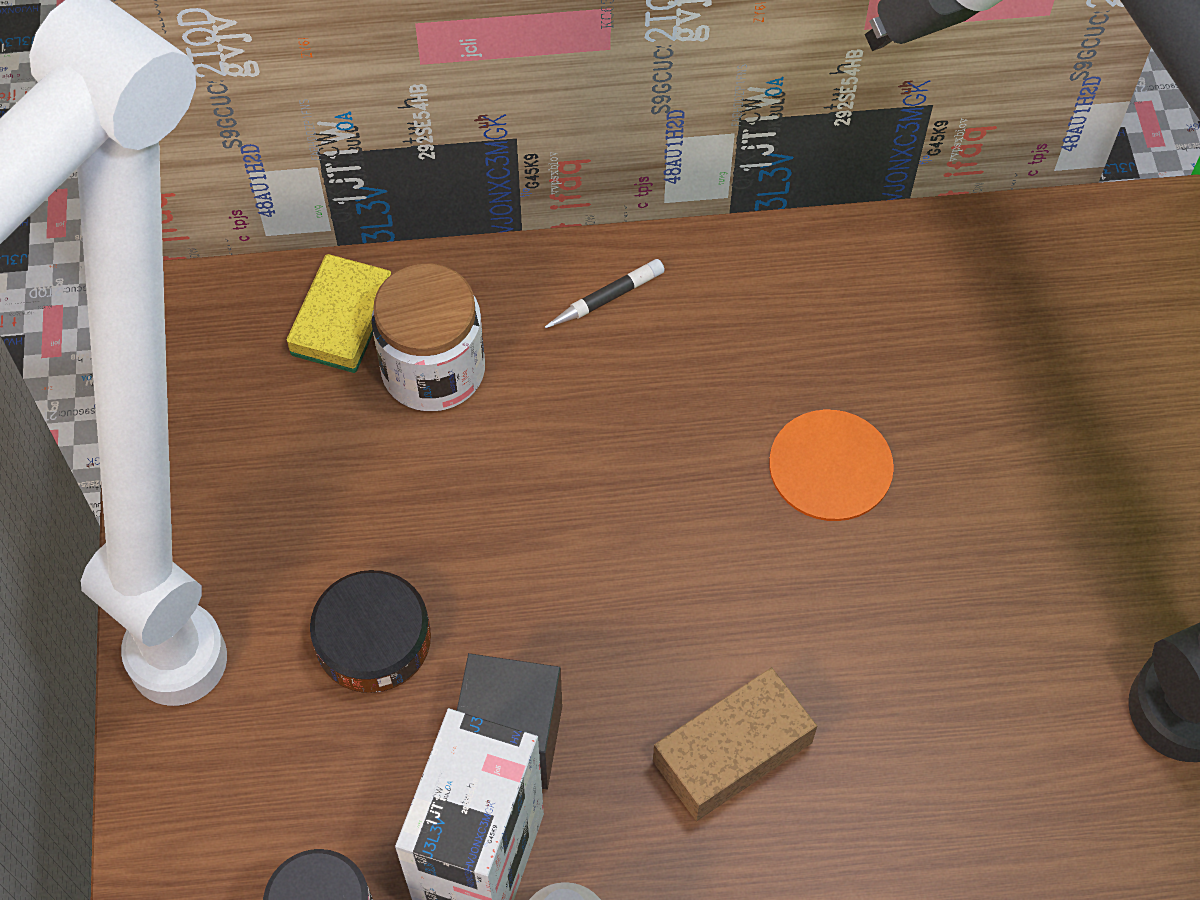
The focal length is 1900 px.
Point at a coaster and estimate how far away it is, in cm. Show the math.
Location: (831, 465)
Opposite edges: (769, 465), (892, 465)
Span in pixels = 892 − 769 = 123 px
True span ≈ 9.5 cm
Distance from the camera = focal length × true span ÷ span in pixels = 1900 × 9.5 ÷ 123 = 146.7 cm
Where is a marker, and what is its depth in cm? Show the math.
Location: (610, 292)
Opposite edges: (545, 327), (662, 264)
Span in pixels = √((662 − 545)² + (327 − 264)²) = 133 px
True span ≈ 11.0 cm
Distance from the camera = focal length × true span ÷ span in pixels = 1900 × 11.0 ÷ 133 = 157.1 cm
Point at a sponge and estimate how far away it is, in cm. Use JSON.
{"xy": [337, 314], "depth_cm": 149.8}
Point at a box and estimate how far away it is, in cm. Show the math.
Location: (734, 743)
Opposite edges: (671, 785), (797, 700)
Span in pixels = √((797 − 671)² + (785 − 700)²) = 152 px
True span ≈ 10.7 cm
Distance from the camera = focal length × true span ÷ span in pixels = 1900 × 10.7 ÷ 152 = 133.8 cm
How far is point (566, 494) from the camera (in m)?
1.450
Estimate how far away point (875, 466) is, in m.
1.457
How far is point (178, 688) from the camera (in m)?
1.340
